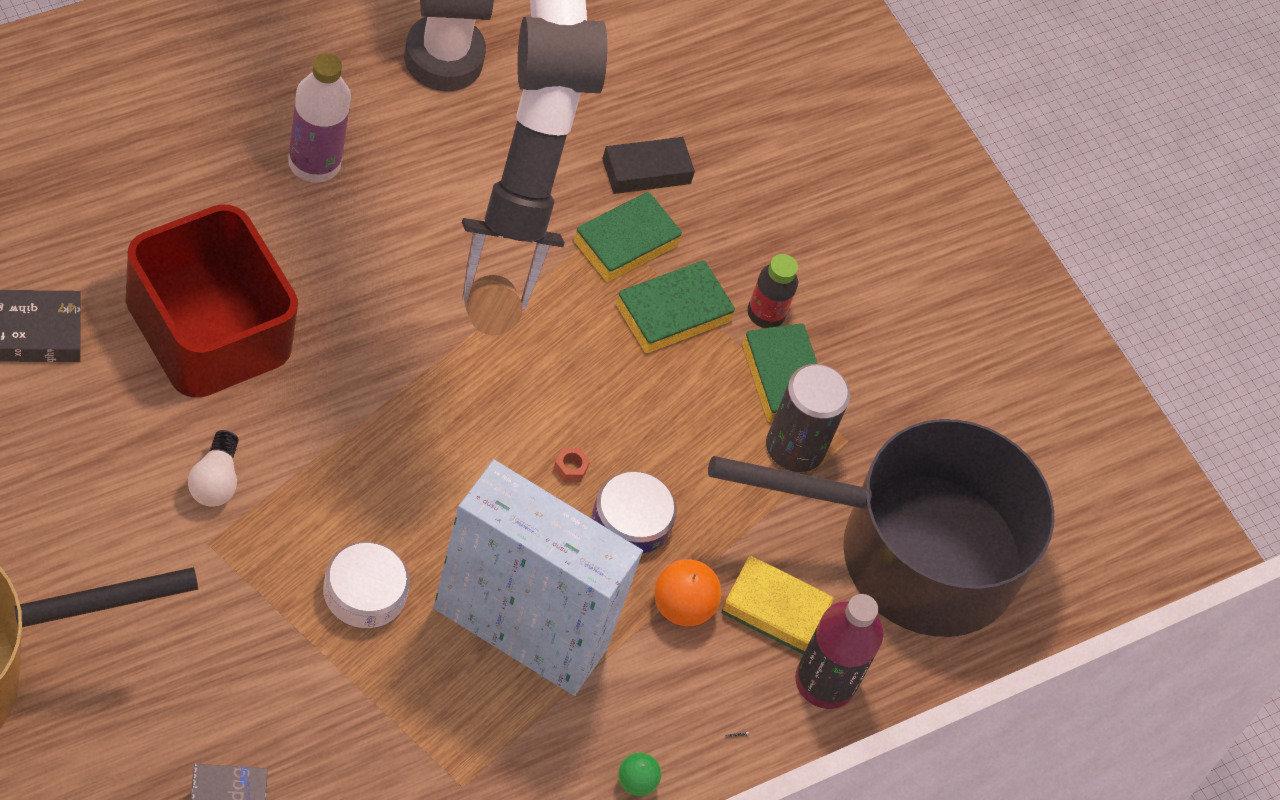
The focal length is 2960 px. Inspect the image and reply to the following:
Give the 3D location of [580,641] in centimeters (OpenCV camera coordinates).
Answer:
(-5.8, 23.6, 288.9)

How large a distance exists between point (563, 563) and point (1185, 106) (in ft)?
6.413

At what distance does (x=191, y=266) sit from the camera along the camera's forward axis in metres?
3.163

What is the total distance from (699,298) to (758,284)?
67mm

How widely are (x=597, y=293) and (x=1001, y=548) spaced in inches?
20.45

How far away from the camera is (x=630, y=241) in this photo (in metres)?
3.249

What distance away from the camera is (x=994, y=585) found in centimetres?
299.7

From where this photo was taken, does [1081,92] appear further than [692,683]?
Yes

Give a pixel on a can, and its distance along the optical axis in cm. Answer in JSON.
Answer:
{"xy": [636, 509], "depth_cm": 306.4}

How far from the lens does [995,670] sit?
3.079 meters

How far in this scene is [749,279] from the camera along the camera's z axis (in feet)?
10.774

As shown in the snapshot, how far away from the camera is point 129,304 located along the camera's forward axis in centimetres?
311.4

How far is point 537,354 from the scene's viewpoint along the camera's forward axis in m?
3.184

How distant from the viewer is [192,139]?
3253mm

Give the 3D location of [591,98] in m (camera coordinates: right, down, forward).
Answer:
(-0.055, -0.345, 3.377)

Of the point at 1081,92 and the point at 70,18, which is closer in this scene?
the point at 70,18

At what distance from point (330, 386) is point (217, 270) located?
0.602ft

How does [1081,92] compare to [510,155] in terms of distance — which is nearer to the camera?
[510,155]

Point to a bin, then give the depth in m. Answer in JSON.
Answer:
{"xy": [210, 300], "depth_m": 3.145}
